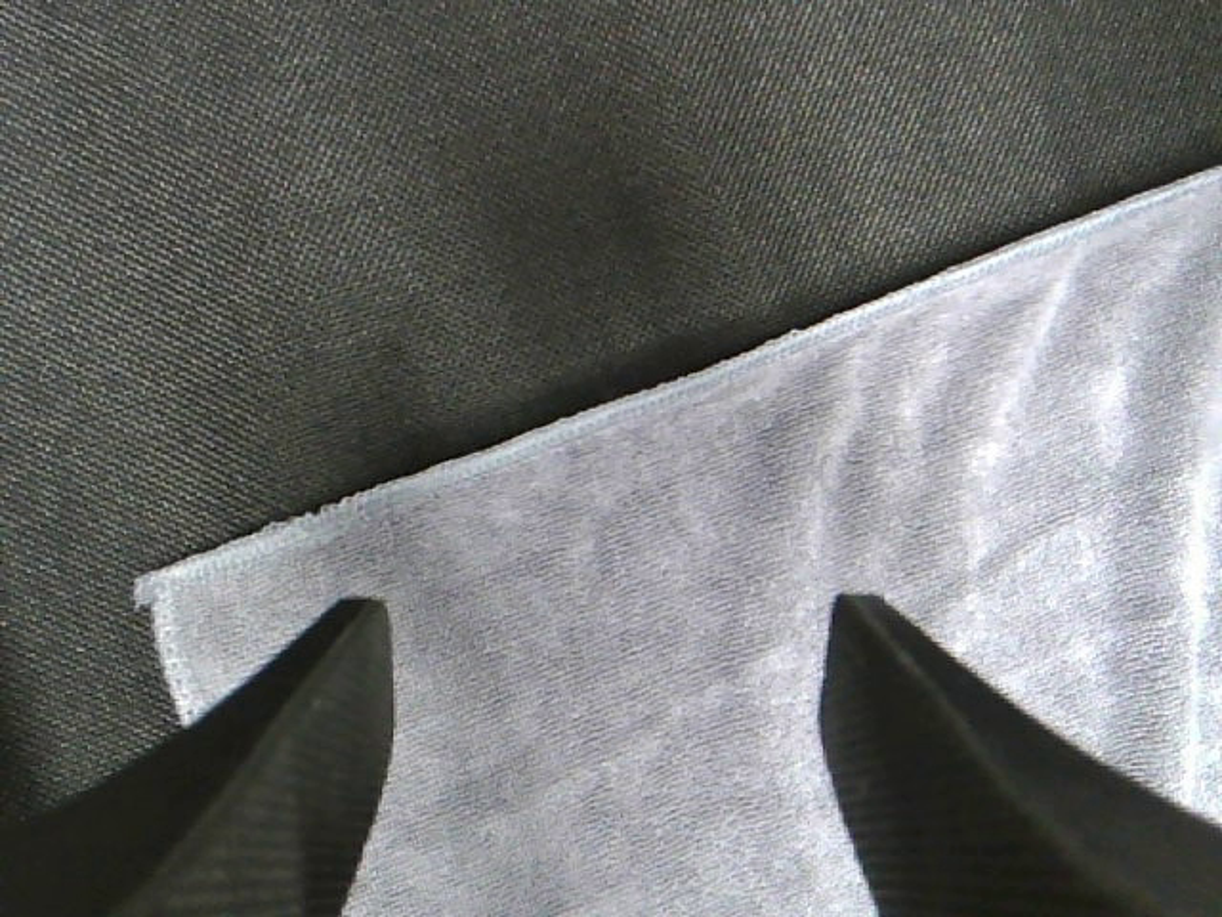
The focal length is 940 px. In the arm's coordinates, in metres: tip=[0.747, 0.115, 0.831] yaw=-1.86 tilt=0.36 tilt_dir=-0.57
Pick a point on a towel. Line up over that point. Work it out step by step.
Towel: pixel (764, 554)
Spot straight below the gripper: (552, 543)
Gap right in the picture ≈ 0.051 m
Gap up in the picture ≈ -0.002 m
Picture right, in the arm's axes = (cos(yaw), sin(yaw)) = (cos(-1.86), sin(-1.86)) = (-0.285, -0.958)
Picture up, in the arm's axes = (-sin(yaw), cos(yaw)) = (0.958, -0.285)
Move = gap right · picture right + gap up · picture up = 0.051 · (-0.285, -0.958) + (-0.002) · (0.958, -0.285) = (-0.016, -0.048) m
Target = tip + move = (0.747, 0.115) + (-0.016, -0.048) = (0.731, 0.067) m
Distance to move = √((-0.016)² + (-0.048)²) = 0.051 m
Lined up before moving (within 0.02 m)? 0.051 ≥ 0.02, so no
